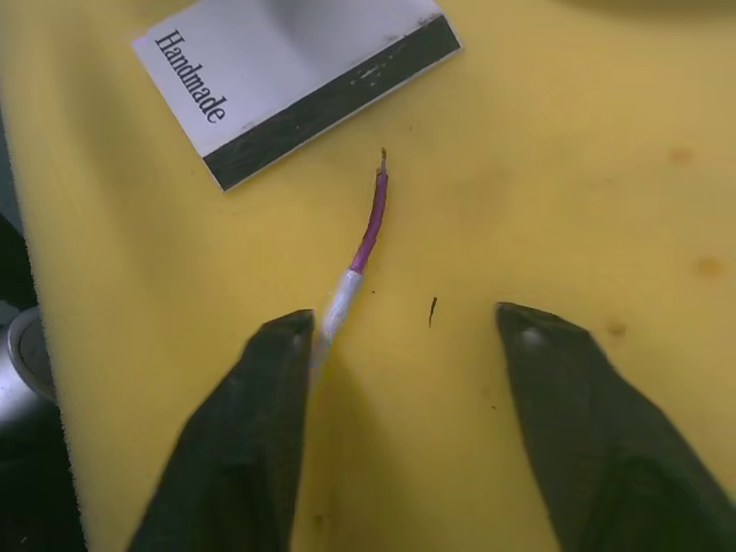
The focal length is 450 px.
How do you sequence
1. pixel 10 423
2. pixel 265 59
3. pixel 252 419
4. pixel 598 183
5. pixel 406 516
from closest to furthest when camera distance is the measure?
pixel 252 419, pixel 406 516, pixel 598 183, pixel 265 59, pixel 10 423

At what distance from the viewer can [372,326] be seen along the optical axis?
0.348 feet

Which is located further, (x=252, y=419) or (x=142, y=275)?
(x=142, y=275)

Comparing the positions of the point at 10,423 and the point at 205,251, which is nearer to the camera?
the point at 205,251

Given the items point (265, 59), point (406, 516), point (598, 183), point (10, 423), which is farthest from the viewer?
point (10, 423)

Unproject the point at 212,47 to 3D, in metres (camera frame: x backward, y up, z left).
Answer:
(-0.141, 0.072, 0.050)

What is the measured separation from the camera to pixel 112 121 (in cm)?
13.9

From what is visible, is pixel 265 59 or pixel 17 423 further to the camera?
pixel 17 423

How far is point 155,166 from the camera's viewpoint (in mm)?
131

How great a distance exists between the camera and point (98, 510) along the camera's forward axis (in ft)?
0.318

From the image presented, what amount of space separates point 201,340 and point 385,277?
0.047 metres

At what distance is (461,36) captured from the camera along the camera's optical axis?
0.135m

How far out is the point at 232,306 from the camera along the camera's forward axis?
0.111 meters

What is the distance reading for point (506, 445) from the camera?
91 millimetres

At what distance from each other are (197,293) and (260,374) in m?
0.052

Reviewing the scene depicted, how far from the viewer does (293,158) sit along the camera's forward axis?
0.127m

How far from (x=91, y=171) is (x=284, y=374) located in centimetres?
10.3

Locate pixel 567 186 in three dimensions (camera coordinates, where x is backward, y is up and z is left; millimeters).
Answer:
(-113, 22, -50)

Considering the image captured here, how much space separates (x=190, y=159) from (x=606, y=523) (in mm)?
129

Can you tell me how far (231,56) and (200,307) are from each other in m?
0.080

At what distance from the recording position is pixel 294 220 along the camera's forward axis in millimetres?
120

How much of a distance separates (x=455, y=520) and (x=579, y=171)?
87 mm

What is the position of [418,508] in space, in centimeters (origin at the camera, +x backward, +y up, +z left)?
(-8.9, -4.7, -1.0)
